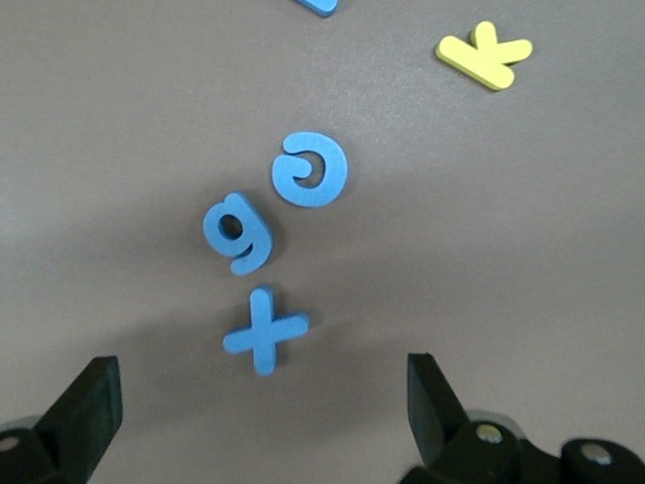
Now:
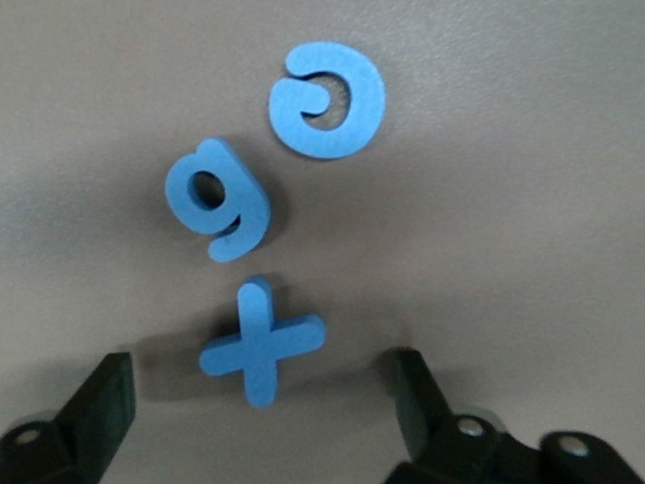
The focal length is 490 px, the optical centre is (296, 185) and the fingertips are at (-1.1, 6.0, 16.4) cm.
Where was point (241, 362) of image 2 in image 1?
[251, 343]
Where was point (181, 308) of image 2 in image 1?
[209, 307]
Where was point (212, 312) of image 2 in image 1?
[232, 309]
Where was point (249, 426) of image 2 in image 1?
[254, 387]
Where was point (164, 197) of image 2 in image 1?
[202, 231]
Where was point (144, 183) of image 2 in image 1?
[186, 222]
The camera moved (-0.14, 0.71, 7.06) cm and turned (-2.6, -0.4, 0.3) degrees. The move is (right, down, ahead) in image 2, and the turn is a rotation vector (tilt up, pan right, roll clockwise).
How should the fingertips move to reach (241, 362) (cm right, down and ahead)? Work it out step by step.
In image 1: (251, 343)
Lens distortion: small
Corrected for the turn = (251, 343) rotated by (2.6, 0.4, -0.3) degrees = (256, 319)
Parallax in y = 319 - 362 = -43 px
Pixels from centre = 319 - 185 = 134 px
Depth = (focal length · move down - pixels from centre · move ahead) / parallax = (490 · 0.71 - 134 · 7.06) / (-43) = (347.9 - 946.04) / (-43) = -598.14 / (-43) = 13.9 cm
Right of the camera = (x - centre x) · depth / focal length = (241 - 296) · 13.9 / 490 = -1.6 cm
Down from the camera = (y - centre y) · depth / focal length = (362 - 185) · 13.9 / 490 = 5.0 cm
Offset = (right, down, depth) - fingertips = (-1.6, 5.0, 13.9) - (-1.1, 6.0, 16.4) = (-0.5, -1.0, -2.5) cm
Between the fingers? maybe
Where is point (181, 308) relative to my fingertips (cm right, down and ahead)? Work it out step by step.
In image 1: (209, 307)
Lens distortion: small
Corrected for the turn = (209, 307) rotated by (2.6, 0.4, -0.3) degrees = (214, 284)
Parallax in x = 214 - 181 = 33 px
Pixels from centre = 214 - 296 = -82 px
Depth = (focal length · move right - pixels from centre · move ahead) / parallax = (490 · (-0.14) - (-82) · 7.06) / 33 = (-68.6 - (-578.92)) / 33 = 510.32 / 33 = 15.5 cm
Right of the camera = (x - centre x) · depth / focal length = (181 - 296) · 15.5 / 490 = -3.6 cm
Down from the camera = (y - centre y) · depth / focal length = (308 - 185) · 15.5 / 490 = 3.9 cm
Offset = (right, down, depth) - fingertips = (-3.6, 3.9, 15.5) - (-1.1, 6.0, 16.4) = (-2.5, -2.1, -0.9) cm
Between the fingers? no
